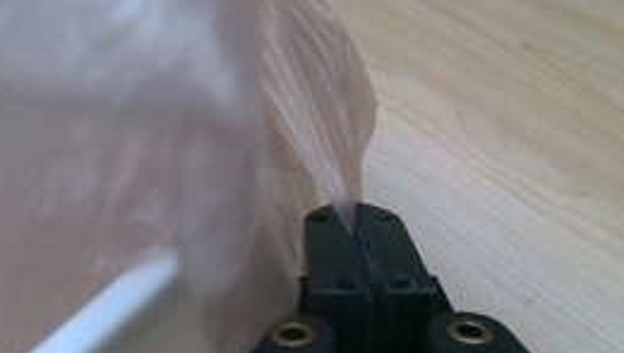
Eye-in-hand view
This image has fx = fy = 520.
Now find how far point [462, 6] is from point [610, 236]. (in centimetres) Approximately 16.4cm
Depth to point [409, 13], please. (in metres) Approximately 0.323m
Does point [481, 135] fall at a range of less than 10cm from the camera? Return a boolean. False
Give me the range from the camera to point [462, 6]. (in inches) Approximately 12.6in
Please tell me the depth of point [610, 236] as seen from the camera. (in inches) Approximately 8.9in
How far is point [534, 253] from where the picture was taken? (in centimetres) Approximately 22.6cm
